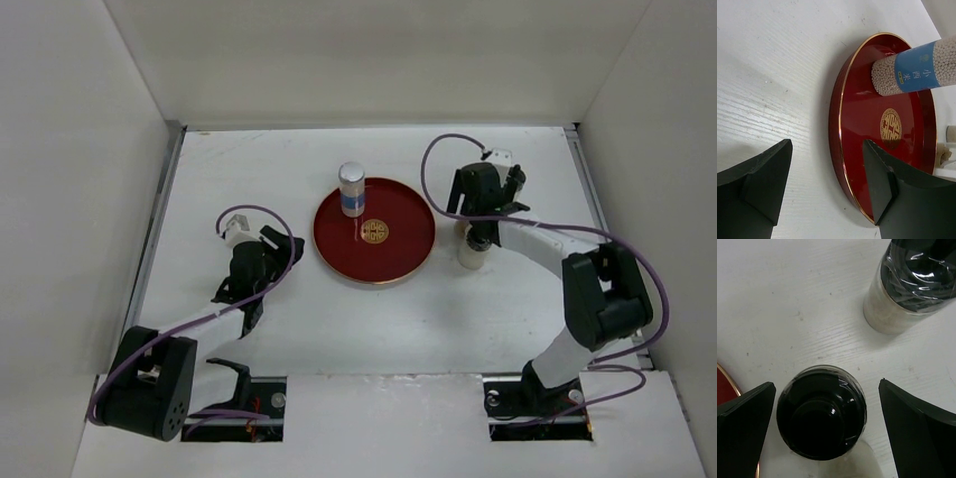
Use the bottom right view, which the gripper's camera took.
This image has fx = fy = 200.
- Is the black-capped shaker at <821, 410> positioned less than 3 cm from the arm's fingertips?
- No.
